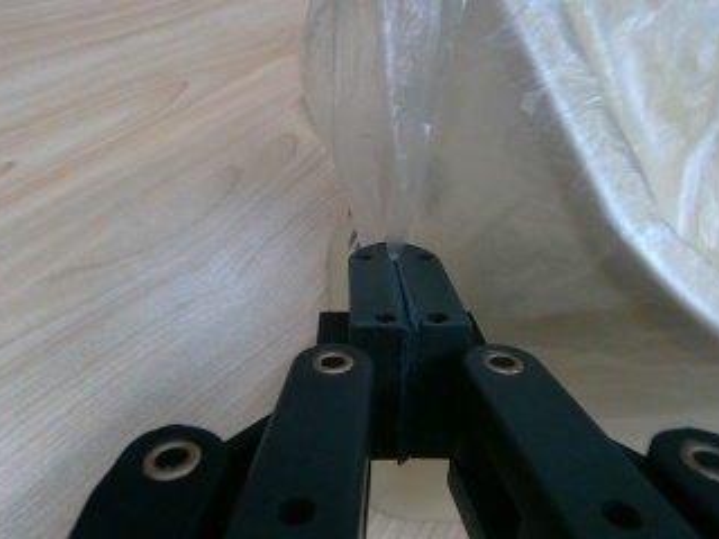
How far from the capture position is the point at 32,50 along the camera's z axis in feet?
0.800

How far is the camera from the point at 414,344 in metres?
0.083

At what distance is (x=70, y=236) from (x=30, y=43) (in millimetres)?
128

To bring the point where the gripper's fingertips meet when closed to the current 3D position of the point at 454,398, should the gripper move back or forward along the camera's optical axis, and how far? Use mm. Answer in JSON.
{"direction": "back", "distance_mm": 34}

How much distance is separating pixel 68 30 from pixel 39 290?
167 mm

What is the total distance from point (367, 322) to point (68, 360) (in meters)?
0.135

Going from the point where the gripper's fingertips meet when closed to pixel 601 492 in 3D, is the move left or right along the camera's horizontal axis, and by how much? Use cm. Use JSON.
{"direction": "right", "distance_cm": 1.9}

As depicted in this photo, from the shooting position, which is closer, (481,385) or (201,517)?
(201,517)

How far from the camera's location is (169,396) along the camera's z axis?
0.171m

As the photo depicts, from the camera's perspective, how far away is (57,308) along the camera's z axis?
176 mm

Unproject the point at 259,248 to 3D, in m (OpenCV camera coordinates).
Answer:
(-0.045, -0.010, 0.218)

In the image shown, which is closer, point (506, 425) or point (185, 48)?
point (506, 425)

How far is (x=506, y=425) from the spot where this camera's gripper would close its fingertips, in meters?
0.055

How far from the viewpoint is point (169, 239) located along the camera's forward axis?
0.207 meters

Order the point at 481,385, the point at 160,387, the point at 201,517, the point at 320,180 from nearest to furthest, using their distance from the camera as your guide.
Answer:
1. the point at 201,517
2. the point at 481,385
3. the point at 160,387
4. the point at 320,180

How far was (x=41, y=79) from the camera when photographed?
0.235 metres

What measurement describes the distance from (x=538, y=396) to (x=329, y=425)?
3.0cm

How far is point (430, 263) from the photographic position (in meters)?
0.114

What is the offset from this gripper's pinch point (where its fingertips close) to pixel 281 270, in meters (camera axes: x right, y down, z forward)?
(-0.040, -0.007, 0.101)

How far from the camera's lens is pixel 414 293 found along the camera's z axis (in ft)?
0.308

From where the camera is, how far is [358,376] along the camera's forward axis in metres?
0.072

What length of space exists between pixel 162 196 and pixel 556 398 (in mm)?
196

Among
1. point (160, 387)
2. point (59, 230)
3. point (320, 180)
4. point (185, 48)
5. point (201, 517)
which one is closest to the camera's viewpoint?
point (201, 517)

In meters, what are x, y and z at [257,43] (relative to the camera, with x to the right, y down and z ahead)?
(-0.064, -0.142, 0.304)

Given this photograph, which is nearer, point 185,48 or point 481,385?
point 481,385

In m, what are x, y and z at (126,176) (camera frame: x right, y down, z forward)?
(-0.106, -0.043, 0.218)
